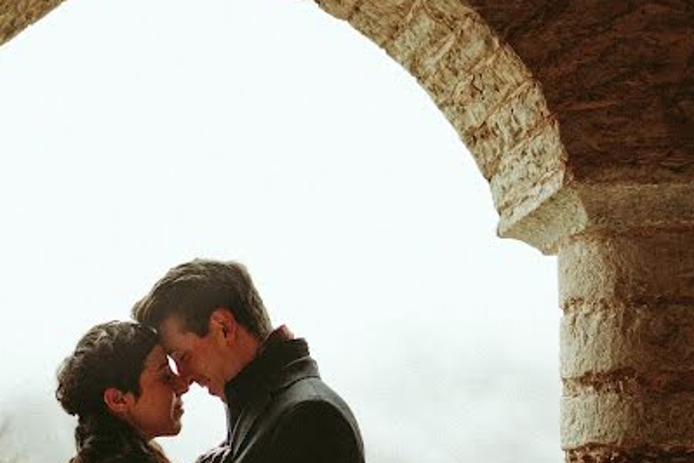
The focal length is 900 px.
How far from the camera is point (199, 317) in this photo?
2638 mm

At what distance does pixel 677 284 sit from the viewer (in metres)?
3.01

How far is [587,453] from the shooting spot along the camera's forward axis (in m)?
3.00

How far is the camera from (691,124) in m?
3.02

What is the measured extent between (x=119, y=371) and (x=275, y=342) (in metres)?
0.49

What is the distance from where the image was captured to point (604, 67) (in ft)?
9.87

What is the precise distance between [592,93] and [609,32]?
0.20 m

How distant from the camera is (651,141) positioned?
9.82 feet

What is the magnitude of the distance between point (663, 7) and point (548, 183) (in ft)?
2.06

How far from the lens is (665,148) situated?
9.82ft

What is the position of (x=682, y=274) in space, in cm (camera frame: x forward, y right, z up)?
(302, 103, -14)

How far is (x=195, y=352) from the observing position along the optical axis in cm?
266

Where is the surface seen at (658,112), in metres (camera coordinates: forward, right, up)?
(3.00, 0.94, 0.36)

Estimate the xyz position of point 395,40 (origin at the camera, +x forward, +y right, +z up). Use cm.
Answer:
(356, 17, 72)

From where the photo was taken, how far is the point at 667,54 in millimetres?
3030

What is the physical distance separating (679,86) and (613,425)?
107 centimetres

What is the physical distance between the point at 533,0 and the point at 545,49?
0.16 meters
